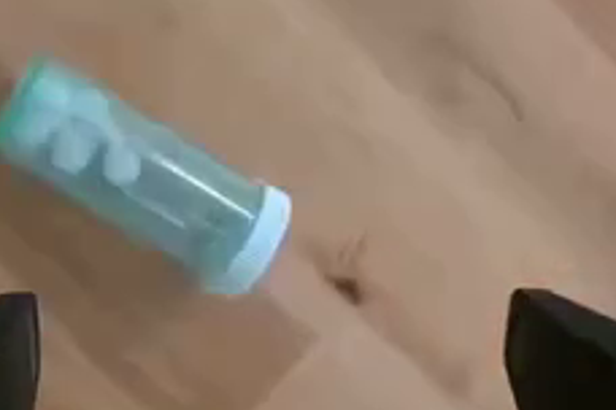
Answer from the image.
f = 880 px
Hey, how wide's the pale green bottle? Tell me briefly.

Around 2.3 centimeters across.

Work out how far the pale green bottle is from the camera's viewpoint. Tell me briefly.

17.7 centimeters, roughly.

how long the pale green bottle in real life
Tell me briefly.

About 6.3 centimeters, I think.

